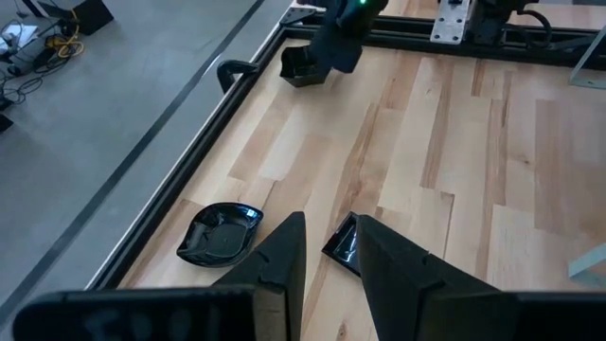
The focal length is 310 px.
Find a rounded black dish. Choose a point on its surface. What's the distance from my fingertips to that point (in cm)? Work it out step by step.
Where the fingertips would meet: at (334, 226), depth ≈ 11.0 cm
Rounded black dish: at (218, 242), depth ≈ 37.5 cm
Ahead = object depth - fingertip depth = 37.5 - 11.0 = 26.5 cm
Right of the fingertips ≈ -11.7 cm
Down from the fingertips ≈ 6.5 cm
Distance = √(ahead² + right² + down²) = √(26.5² + (-11.7)² + 6.5²) = 29.7 cm
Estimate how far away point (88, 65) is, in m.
2.317
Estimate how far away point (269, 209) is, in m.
0.411
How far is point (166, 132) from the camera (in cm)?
177.8
